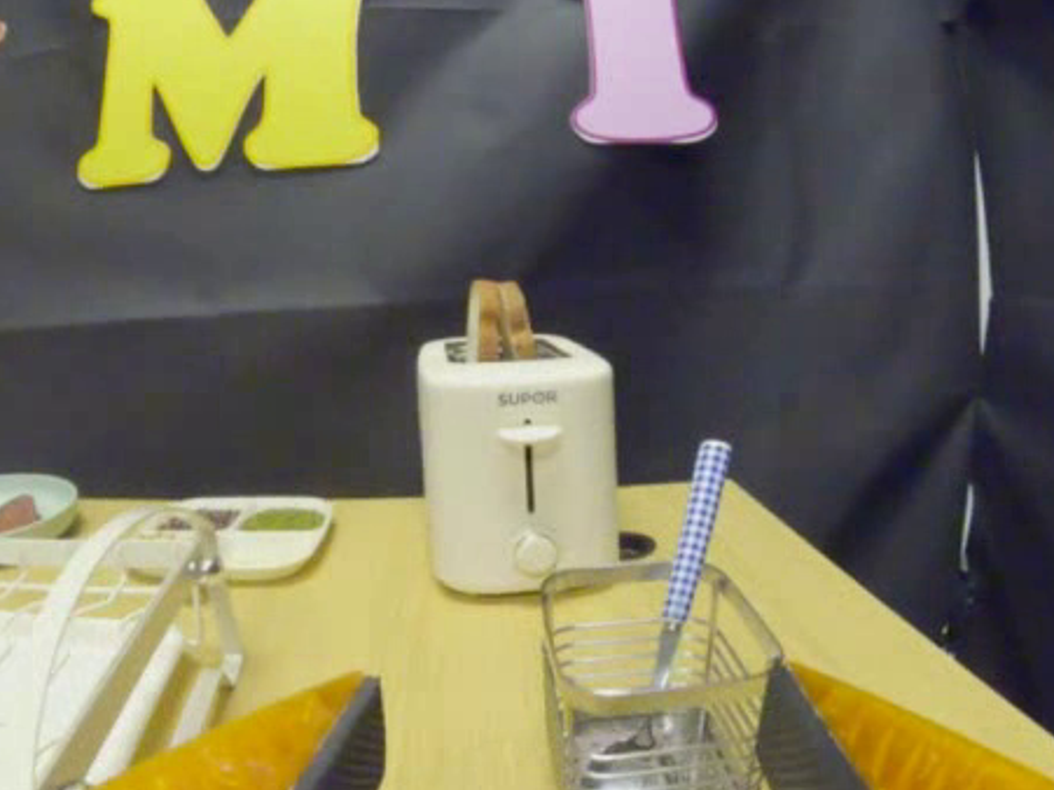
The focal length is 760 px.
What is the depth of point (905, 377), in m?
0.839
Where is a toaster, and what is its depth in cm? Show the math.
Location: (519, 417)
Endpoints: (425, 468), (616, 459)
Span in the image = sqrt((616 - 425)^2 + (468 - 459)^2) = 191 px
Real span: about 11.8 cm
Distance from the camera = focal length * real span / span in the image = 760 * 11.8 / 191 = 47.0 cm
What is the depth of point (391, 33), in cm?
72.5
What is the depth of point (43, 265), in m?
0.674
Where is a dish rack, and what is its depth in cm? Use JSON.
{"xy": [10, 662], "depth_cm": 30.5}
